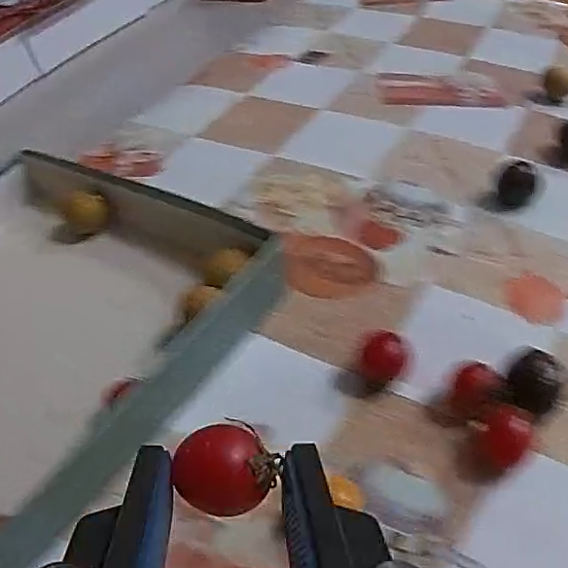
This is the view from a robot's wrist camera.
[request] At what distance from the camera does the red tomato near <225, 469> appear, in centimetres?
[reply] 11.6 centimetres.
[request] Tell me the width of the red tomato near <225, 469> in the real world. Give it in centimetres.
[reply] 2.0 centimetres.
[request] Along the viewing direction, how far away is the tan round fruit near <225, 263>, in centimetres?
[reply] 26.9 centimetres.
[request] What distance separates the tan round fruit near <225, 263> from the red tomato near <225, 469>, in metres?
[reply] 0.163 metres.
